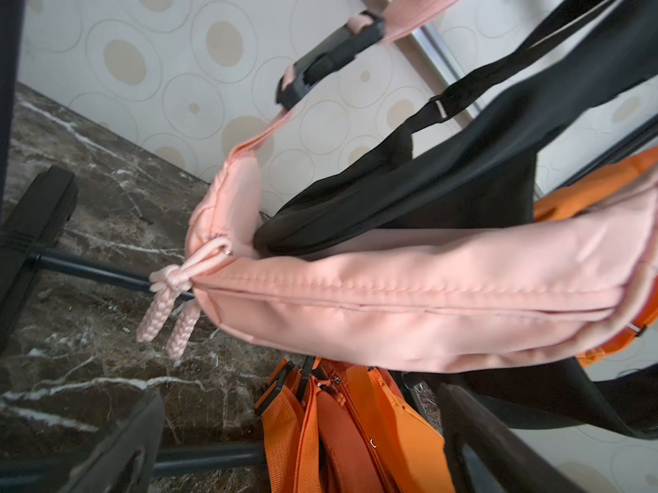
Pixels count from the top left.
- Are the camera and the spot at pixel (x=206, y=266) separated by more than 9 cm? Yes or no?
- Yes.
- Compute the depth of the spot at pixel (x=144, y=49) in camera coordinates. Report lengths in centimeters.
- 39.7 cm.
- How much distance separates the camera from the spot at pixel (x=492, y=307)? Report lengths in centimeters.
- 12.6 cm.
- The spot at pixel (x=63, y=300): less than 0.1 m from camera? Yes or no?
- No.
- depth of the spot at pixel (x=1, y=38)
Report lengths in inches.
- 3.1 in.
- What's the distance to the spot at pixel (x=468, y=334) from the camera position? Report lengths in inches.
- 5.3 in.
